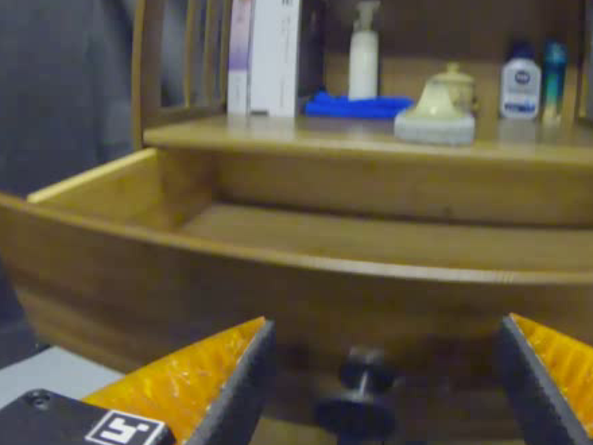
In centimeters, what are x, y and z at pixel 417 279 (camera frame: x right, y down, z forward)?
(4.4, 2.5, 15.8)

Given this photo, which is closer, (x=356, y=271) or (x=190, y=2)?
(x=356, y=271)

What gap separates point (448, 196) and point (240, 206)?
0.251 meters

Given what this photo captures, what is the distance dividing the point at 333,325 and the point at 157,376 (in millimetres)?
84

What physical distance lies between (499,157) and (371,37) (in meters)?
0.381

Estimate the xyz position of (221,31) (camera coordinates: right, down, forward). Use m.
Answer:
(-0.117, -0.294, 0.544)

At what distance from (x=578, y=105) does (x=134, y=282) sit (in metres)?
0.675

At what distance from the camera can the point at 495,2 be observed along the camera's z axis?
54.7cm

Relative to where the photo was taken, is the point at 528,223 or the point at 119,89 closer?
the point at 528,223

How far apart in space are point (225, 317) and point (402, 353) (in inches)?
3.19

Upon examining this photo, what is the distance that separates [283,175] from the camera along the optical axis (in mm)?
514

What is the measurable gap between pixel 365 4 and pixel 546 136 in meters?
0.374

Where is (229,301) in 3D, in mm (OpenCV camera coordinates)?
(-31, 41, 192)

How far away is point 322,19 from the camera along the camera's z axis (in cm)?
60.8

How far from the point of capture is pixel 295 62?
525 millimetres

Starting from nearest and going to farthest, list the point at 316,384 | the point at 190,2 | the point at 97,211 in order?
the point at 316,384 → the point at 97,211 → the point at 190,2

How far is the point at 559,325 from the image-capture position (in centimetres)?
14.7

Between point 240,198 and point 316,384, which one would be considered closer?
point 316,384

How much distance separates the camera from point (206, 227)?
48.0 centimetres

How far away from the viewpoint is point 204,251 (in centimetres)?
18.5

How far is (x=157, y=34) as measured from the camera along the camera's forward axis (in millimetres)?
393

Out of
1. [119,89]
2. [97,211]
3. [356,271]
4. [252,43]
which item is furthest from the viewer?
[119,89]

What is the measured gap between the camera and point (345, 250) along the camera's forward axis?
16.69 inches
